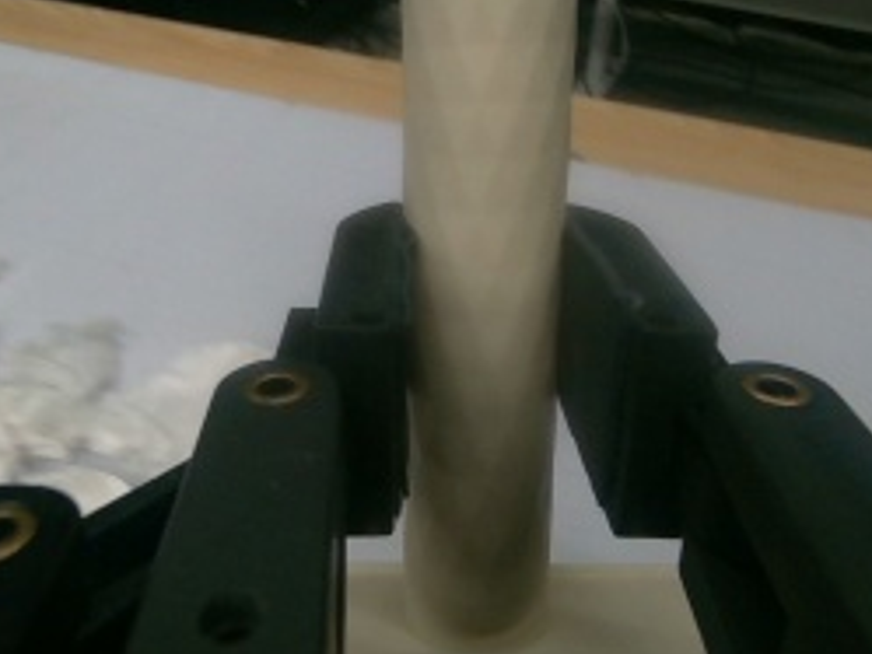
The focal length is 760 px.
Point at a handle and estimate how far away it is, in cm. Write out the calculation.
Location: (485, 180)
Opposite edges: (414, 232), (558, 232)
Span in pixels = 558 − 414 = 144 px
Actual span ≈ 1.8 cm
Distance = focal length × actual span / span in pixels = 760 × 1.8 / 144 = 9.5 cm
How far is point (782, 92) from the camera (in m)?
1.63
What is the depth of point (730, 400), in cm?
7.2
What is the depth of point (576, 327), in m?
0.09
